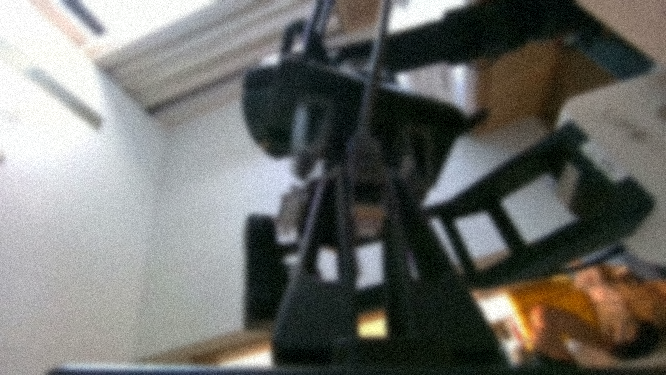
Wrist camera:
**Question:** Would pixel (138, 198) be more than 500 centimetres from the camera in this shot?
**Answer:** No

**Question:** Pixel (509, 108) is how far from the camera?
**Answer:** 164 centimetres

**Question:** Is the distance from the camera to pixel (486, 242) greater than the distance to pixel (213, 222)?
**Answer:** No

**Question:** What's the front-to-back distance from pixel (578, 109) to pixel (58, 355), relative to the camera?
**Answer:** 130 centimetres

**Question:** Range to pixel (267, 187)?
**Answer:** 219 centimetres

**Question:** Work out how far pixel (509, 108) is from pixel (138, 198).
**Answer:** 239 centimetres

